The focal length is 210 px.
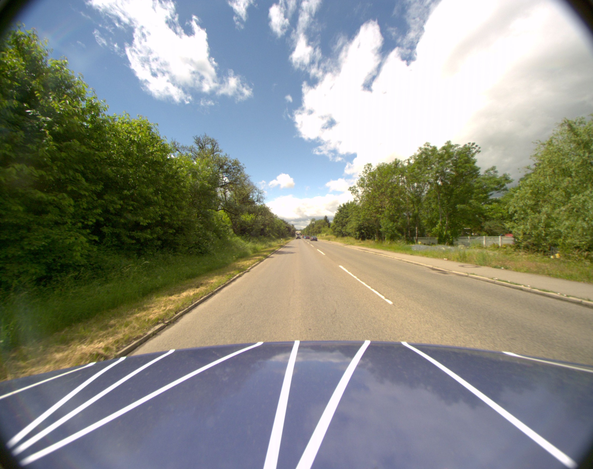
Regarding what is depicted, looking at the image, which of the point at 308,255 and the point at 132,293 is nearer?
the point at 132,293

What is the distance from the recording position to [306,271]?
9971 mm

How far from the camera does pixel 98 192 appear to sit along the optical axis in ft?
21.3

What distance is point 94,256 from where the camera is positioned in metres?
6.54

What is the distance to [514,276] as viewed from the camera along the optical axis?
7.72 metres

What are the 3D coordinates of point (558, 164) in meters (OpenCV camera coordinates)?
(10.29, -2.85, 8.23)

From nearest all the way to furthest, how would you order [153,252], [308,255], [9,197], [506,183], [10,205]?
[9,197] < [10,205] < [153,252] < [308,255] < [506,183]

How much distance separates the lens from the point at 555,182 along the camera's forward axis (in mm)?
8833

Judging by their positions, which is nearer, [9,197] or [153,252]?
[9,197]

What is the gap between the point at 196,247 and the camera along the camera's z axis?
13.6m

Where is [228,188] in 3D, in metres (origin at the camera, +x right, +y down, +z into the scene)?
(-8.13, -5.65, 24.55)

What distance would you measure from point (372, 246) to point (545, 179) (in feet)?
53.0

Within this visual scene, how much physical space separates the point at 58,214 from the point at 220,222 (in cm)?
1688

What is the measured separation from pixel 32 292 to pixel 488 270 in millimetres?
15484

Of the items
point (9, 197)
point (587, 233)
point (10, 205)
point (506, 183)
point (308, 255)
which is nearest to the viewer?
point (9, 197)

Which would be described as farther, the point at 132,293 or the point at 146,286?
the point at 146,286

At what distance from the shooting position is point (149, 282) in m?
7.44

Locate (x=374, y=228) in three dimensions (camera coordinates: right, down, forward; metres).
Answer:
(14.00, -1.50, 37.91)

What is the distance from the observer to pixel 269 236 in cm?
4784

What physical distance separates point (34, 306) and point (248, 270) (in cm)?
656

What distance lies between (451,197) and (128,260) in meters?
33.0

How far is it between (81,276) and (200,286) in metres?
3.34

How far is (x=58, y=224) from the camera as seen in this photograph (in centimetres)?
539
